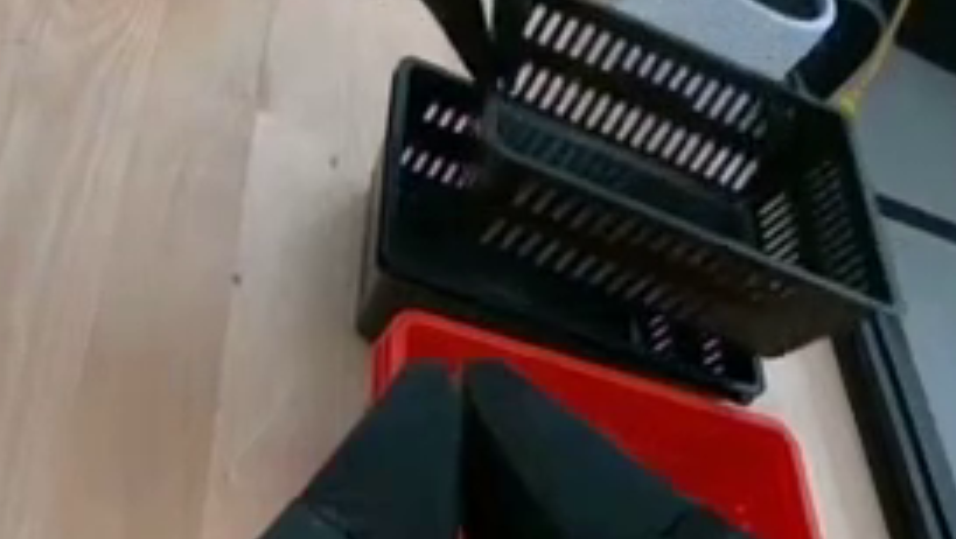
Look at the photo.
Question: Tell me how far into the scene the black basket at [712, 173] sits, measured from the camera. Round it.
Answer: 47 centimeters

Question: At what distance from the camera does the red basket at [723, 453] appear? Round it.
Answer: 38 centimeters

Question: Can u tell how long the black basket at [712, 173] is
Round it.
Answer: 16 centimeters

